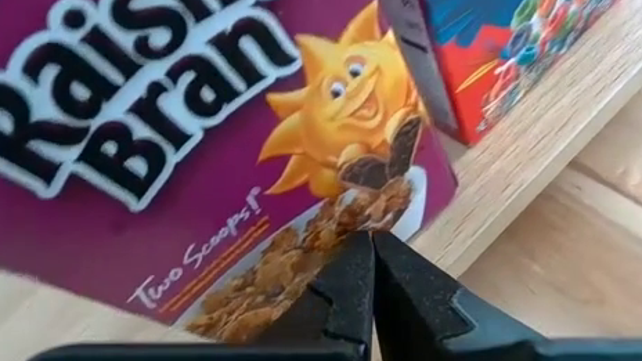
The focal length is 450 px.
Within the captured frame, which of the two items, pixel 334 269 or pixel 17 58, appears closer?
pixel 17 58

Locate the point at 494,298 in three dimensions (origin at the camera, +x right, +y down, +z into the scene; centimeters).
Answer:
(6.1, 4.1, 15.6)

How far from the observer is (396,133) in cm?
9.7

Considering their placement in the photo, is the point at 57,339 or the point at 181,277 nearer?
the point at 181,277

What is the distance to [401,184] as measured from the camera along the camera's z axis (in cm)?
10.9

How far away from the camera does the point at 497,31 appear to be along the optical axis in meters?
0.114

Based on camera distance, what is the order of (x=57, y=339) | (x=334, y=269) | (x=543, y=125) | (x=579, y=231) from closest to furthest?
(x=334, y=269)
(x=543, y=125)
(x=579, y=231)
(x=57, y=339)

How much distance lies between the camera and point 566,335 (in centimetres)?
14.0

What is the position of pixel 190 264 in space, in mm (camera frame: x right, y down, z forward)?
(-25, 16, 87)

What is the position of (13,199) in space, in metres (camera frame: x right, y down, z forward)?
(-0.042, 0.003, 0.062)

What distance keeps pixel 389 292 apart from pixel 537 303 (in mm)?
92

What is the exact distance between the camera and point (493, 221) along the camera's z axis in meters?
0.128

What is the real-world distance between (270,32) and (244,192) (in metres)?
0.030

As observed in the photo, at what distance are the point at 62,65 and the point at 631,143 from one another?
17.9 cm

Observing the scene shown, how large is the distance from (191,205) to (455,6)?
7.3 cm

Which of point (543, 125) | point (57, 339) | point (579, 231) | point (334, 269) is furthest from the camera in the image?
point (57, 339)

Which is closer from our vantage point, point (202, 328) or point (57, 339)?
point (202, 328)

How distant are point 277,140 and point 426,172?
0.152 ft

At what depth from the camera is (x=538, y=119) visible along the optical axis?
0.441 ft

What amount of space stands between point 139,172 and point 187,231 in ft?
0.053

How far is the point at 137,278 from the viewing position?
3.23 inches

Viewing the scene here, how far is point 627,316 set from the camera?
5.34 inches

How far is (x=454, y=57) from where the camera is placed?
0.111 metres
